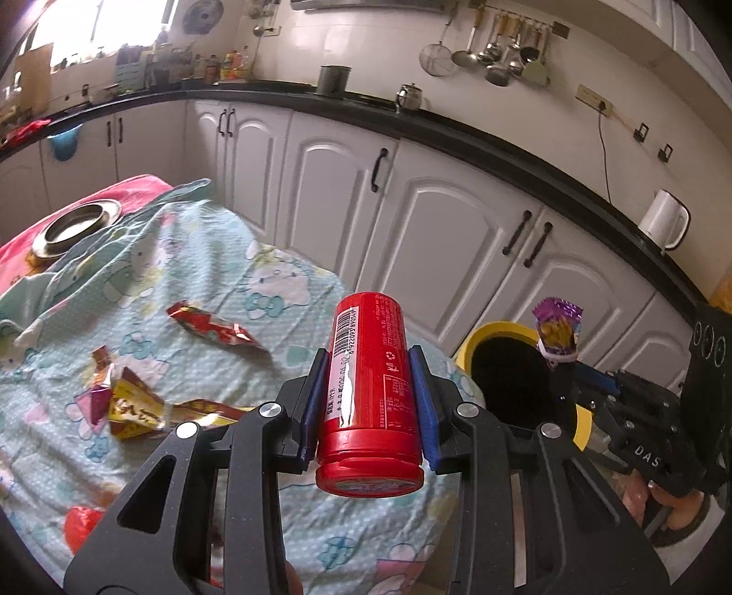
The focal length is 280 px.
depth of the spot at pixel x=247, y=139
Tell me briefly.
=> Somewhere near 92.3 cm.
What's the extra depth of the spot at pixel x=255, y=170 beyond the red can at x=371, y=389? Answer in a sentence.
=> The spot at pixel x=255, y=170 is 87.9 cm farther back.
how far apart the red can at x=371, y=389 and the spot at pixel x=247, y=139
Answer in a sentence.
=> I get 114.2 cm.
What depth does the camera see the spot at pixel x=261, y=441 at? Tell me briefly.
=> Estimated at 6.5 cm.
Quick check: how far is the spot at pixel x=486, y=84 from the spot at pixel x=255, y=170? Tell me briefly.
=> Looks like 100.8 cm.
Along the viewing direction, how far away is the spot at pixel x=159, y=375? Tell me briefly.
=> Close to 19.1 cm.
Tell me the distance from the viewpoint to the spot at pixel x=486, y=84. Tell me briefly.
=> Depth: 85.1 cm.
